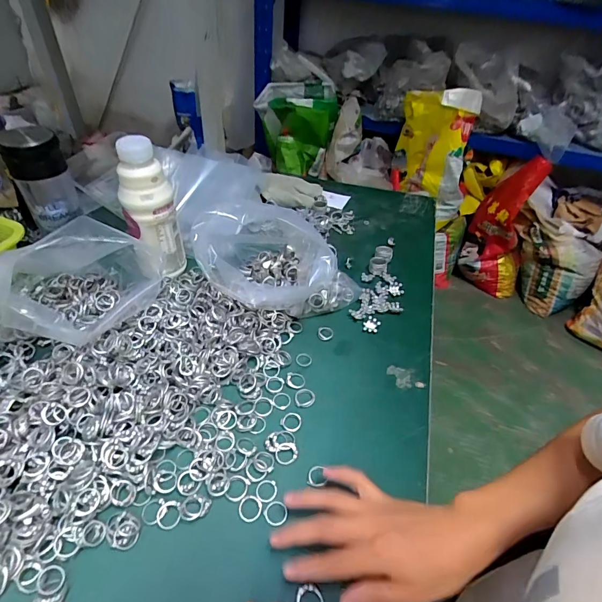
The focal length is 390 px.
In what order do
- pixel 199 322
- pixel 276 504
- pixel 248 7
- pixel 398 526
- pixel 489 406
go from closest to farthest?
pixel 398 526, pixel 276 504, pixel 199 322, pixel 489 406, pixel 248 7

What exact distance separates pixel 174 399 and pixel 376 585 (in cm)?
25.0

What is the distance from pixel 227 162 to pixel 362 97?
51.54 inches

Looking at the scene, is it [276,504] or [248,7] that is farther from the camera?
[248,7]

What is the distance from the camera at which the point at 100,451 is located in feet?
1.185

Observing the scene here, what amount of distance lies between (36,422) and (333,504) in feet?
0.955

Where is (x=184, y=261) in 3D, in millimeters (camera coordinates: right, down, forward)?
(-175, -59, 576)

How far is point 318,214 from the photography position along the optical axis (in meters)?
0.718

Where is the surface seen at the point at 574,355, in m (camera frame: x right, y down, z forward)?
(1.032, 0.208, 1.454)

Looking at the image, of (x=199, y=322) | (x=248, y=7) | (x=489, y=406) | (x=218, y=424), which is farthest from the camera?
(x=248, y=7)

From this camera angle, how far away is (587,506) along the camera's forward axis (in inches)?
8.61

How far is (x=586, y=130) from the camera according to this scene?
4.920ft

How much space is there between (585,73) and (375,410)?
1.521m

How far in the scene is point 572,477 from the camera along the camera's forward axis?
1.039ft

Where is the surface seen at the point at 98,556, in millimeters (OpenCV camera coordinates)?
(-167, 210, 317)

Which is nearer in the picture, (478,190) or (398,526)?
(398,526)

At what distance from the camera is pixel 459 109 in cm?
138.9

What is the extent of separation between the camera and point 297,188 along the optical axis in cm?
74.7

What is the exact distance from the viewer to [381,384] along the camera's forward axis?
0.462 m

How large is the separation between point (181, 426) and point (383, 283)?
348 mm

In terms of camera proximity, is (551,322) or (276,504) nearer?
(276,504)

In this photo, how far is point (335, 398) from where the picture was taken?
17.40 inches

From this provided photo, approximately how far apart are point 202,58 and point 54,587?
686 millimetres
